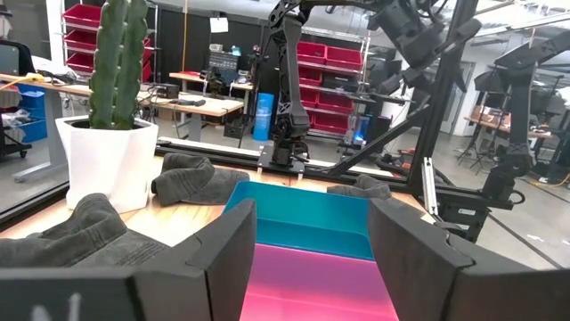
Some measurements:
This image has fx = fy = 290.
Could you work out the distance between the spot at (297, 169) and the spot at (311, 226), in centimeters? 26.3 centimeters.
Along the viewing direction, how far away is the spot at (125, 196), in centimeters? 48.4 centimeters.
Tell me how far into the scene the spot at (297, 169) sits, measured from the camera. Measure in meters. 0.782 meters.
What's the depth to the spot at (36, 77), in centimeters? 191.3 centimeters.
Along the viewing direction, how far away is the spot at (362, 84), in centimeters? 388.6 centimeters.
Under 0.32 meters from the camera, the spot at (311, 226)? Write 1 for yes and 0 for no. 0
